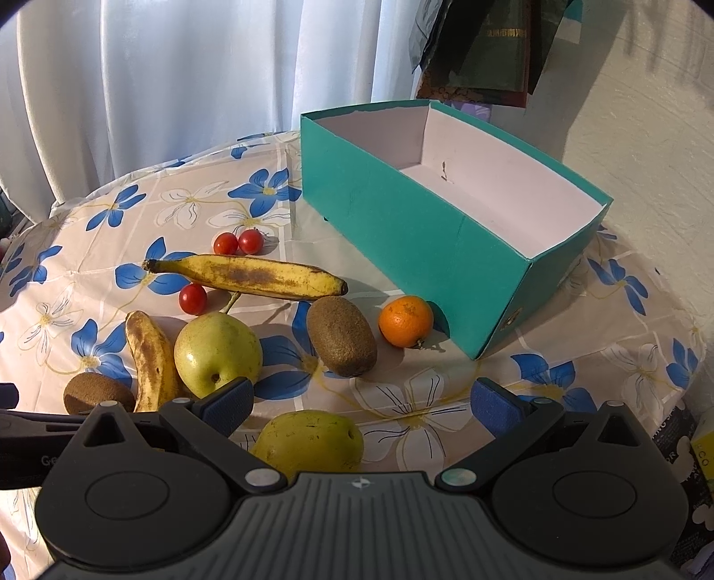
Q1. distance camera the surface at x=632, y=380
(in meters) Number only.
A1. 0.249

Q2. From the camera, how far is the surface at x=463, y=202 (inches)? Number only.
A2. 16.5

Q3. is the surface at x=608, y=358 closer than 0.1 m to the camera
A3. No.

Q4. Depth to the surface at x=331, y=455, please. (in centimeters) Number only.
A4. 15.6

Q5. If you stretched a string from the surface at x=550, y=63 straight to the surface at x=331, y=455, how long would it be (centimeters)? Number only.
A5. 67.2

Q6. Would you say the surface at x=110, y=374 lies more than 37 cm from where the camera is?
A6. No.

